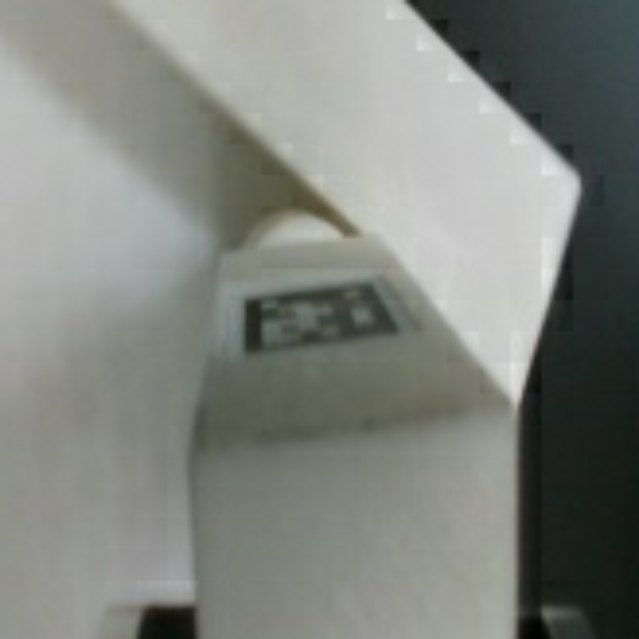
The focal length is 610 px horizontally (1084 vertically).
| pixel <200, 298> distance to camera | 15 centimetres |
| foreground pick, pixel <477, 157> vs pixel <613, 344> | Pixel <477, 157> |
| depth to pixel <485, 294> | 13 centimetres |
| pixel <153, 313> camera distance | 15 centimetres |
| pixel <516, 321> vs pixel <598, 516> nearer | Pixel <516, 321> |
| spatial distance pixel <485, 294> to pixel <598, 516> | 7 centimetres |
